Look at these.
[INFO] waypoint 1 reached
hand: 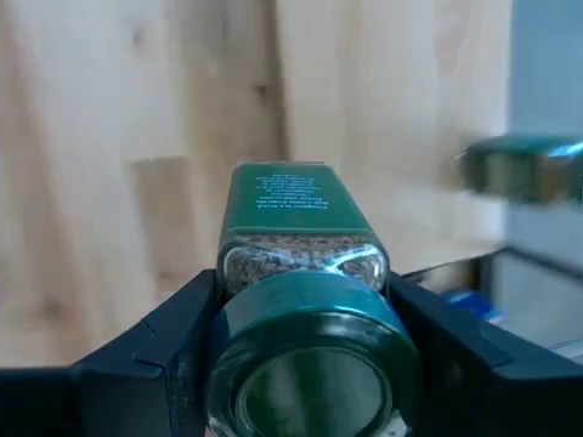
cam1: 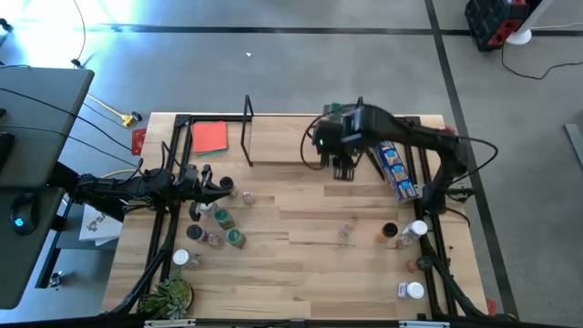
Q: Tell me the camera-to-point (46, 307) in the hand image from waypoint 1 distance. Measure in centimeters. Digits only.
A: 29.6
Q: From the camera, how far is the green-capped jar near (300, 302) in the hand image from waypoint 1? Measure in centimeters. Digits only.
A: 7.0
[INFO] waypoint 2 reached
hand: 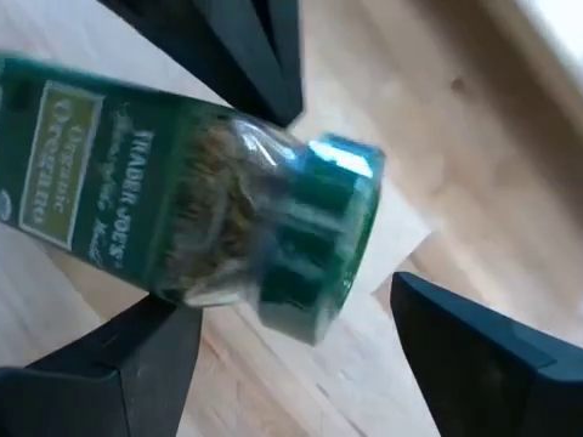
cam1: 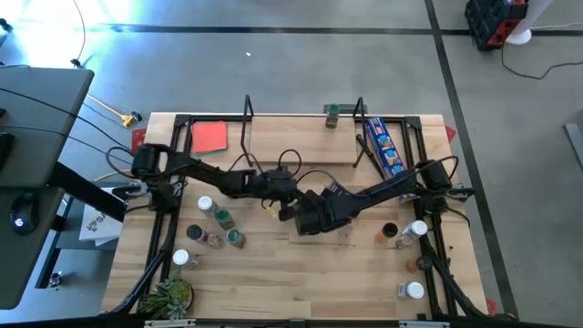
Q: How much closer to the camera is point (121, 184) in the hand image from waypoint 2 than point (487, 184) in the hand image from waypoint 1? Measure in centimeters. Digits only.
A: 23.7
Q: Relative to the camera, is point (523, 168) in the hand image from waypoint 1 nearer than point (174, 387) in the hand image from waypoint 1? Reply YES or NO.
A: NO
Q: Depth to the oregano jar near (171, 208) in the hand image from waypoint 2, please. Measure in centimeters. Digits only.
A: 7.2
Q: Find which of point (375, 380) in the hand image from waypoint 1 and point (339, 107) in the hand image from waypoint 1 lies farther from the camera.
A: point (339, 107) in the hand image from waypoint 1
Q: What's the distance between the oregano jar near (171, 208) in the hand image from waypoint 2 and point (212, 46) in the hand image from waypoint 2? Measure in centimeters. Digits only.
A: 3.1
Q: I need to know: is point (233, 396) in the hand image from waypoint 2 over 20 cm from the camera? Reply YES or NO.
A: NO
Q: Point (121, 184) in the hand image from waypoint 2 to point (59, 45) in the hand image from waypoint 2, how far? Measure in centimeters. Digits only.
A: 11.2
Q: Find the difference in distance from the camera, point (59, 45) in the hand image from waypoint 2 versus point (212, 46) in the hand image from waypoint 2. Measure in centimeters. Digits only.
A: 7.5
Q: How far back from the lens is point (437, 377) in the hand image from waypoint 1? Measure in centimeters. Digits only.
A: 7.3
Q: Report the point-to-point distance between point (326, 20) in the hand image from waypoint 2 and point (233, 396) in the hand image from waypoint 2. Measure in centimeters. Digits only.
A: 17.6
